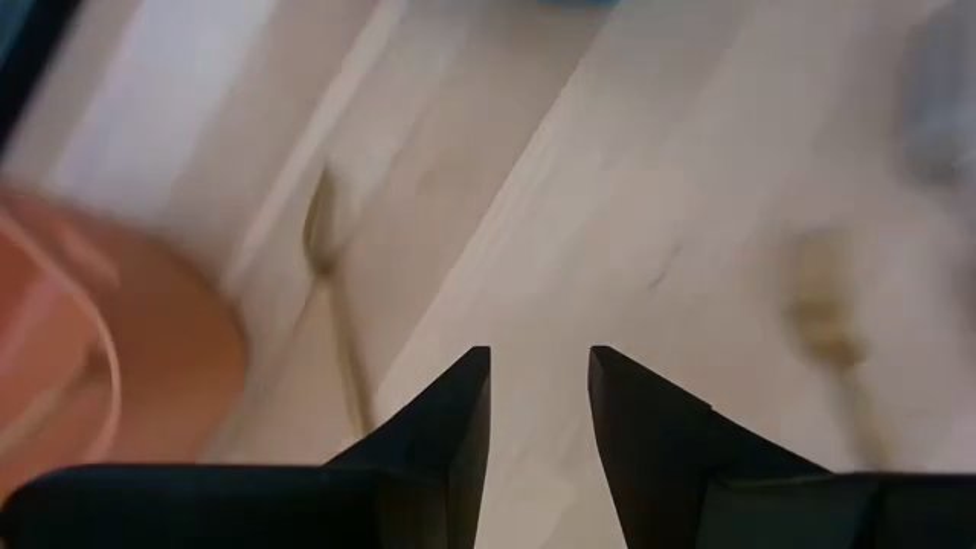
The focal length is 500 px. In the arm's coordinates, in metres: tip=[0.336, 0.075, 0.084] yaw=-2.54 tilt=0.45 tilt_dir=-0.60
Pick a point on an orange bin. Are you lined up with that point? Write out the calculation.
Orange bin: at (92, 351)
Where the gripper would land: (558, 342)
Gap right in the picture ≈ -0.230 m
Gap up in the picture ≈ -0.007 m
Picture right, in the arm's axes = (cos(yaw), sin(yaw)) = (cos(-2.54), sin(-2.54)) = (-0.824, -0.566)
Picture up, in the arm's axes = (-sin(yaw), cos(yaw)) = (0.566, -0.824)
Move = gap right × picture right + gap up × picture up = -0.230 × (-0.824, -0.566) + (-0.007) × (0.566, -0.824) = (0.186, 0.136) m
New position = tip + move = (0.336, 0.075) + (0.186, 0.136) = (0.522, 0.211) m
Length of the move = √(0.186² + 0.136²) = 0.230 m
Lined up (within 0.02 m)? 0.230 ≥ 0.02, so no
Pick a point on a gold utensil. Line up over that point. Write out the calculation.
Gold utensil: at (337, 298)
Where the gripper would land: (558, 342)
Gap right in the picture ≈ -0.098 m
Gap up in the picture ≈ 0.019 m
Picture right, in the arm's axes = (cos(yaw), sin(yaw)) = (cos(-2.54), sin(-2.54)) = (-0.824, -0.566)
Picture up, in the arm's axes = (-sin(yaw), cos(yaw)) = (0.566, -0.824)
Move = gap right × picture right + gap up × picture up = -0.098 × (-0.824, -0.566) + 0.019 × (0.566, -0.824) = (0.092, 0.040) m
New position = tip + move = (0.336, 0.075) + (0.092, 0.040) = (0.428, 0.115) m
Length of the move = √(0.092² + 0.040²) = 0.100 m
Already lined up (within 0.02 m)? 0.100 ≥ 0.02, so no
